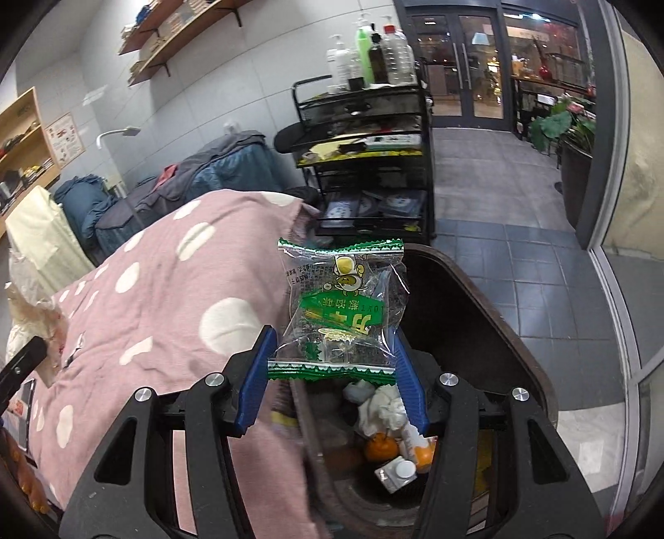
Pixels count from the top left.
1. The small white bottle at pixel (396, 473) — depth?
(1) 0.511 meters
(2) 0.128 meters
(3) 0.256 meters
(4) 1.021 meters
(3) 0.256 meters
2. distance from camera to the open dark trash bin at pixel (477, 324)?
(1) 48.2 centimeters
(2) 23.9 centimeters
(2) 23.9 centimeters
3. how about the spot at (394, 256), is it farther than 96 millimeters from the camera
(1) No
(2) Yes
(2) Yes
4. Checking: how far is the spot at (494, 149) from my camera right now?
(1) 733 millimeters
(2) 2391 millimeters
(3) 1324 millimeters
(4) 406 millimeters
(2) 2391 millimeters
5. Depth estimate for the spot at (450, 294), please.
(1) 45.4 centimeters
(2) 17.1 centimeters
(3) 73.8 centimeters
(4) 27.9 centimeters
(4) 27.9 centimeters
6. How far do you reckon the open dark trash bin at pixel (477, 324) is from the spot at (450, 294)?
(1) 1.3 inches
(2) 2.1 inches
(2) 2.1 inches
